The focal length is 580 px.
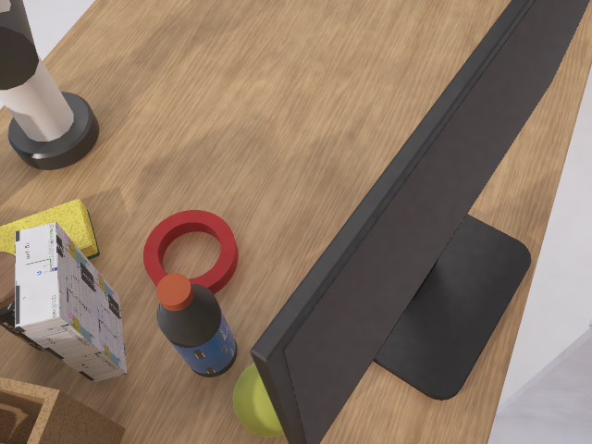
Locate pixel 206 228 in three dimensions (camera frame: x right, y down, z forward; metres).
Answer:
(-0.111, 0.009, 0.718)

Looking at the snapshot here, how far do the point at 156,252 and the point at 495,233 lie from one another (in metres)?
0.407

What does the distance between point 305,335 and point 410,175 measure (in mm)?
84

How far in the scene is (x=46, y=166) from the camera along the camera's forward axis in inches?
30.68

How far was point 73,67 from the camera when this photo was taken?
88.6 cm

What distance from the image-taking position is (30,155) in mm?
765

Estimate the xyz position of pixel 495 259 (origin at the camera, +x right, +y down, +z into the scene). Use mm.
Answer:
(234, 44, 679)

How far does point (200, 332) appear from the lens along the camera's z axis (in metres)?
0.529

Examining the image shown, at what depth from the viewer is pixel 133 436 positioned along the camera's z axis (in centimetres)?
61.3

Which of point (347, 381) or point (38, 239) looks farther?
point (38, 239)

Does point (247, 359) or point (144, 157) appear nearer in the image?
point (247, 359)

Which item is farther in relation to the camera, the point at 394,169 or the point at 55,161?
the point at 55,161

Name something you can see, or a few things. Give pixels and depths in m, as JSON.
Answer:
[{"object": "bottle", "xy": [195, 326], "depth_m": 0.522}, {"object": "box", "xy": [67, 303], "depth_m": 0.513}, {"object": "monitor", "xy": [413, 237], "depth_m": 0.355}]

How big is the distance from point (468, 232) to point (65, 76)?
0.631m

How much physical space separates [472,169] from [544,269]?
1.213m

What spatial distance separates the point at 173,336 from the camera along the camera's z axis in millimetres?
529

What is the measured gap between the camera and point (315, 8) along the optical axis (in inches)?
36.23

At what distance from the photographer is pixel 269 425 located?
556 millimetres
